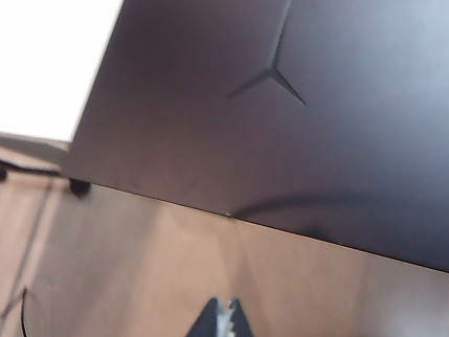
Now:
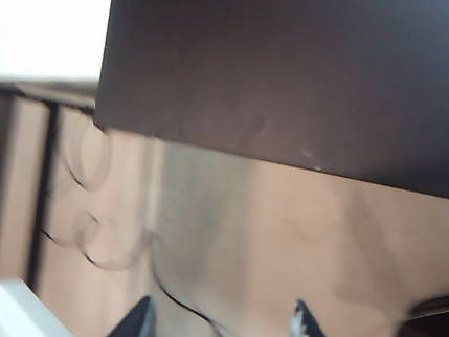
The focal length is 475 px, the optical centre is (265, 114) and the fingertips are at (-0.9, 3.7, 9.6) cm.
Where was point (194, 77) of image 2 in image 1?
[152, 150]
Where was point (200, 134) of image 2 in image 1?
[149, 187]
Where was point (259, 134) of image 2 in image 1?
[191, 191]
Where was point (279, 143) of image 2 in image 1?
[204, 197]
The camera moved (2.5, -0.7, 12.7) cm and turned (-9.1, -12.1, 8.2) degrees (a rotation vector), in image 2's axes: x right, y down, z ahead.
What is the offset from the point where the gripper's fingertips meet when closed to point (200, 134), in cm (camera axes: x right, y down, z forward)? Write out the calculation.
Match in image 1: (149, 187)
Lens distortion: small
Corrected for the turn = (149, 187) rotated by (9.1, 12.1, -8.2) degrees = (258, 118)
Parallax in x = 258 - 200 = 58 px
Pixels from centre = 258 - 265 = -7 px
Depth = (focal length * move right - pixels from centre * move ahead) / parallax = (475 * 2.5 - (-7) * 12.7) / 58 = (1187.5 - (-88.9)) / 58 = 1276.4 / 58 = 22.0 cm
Right of the camera = (x - centre x) * depth / focal length = (200 - 265) * 22.0 / 475 = -3.0 cm
Down from the camera = (y - centre y) * depth / focal length = (134 - 114) * 22.0 / 475 = 0.9 cm
From the fingertips = (right, down, depth) - fingertips = (-3.0, 0.9, 22.0) - (-0.9, 3.7, 9.6) = (-2.1, -2.8, 12.4) cm
Is that point where the fingertips would close? no
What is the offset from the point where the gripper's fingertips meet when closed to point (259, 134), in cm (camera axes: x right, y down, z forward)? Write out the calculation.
Match in image 1: (191, 191)
Lens distortion: small
Corrected for the turn = (191, 191) rotated by (9.1, 12.1, -8.2) degrees = (298, 117)
Parallax in x = 298 - 259 = 39 px
Pixels from centre = 298 - 265 = 33 px
Depth = (focal length * move right - pixels from centre * move ahead) / parallax = (475 * 2.5 - 33 * 12.7) / 39 = (1187.5 - 419.1) / 39 = 768.4 / 39 = 19.7 cm
Right of the camera = (x - centre x) * depth / focal length = (259 - 265) * 19.7 / 475 = -0.2 cm
Down from the camera = (y - centre y) * depth / focal length = (134 - 114) * 19.7 / 475 = 0.8 cm
From the fingertips = (right, down, depth) - fingertips = (-0.2, 0.8, 19.7) - (-0.9, 3.7, 9.6) = (0.7, -2.9, 10.1) cm
Is that point where the fingertips would close? no
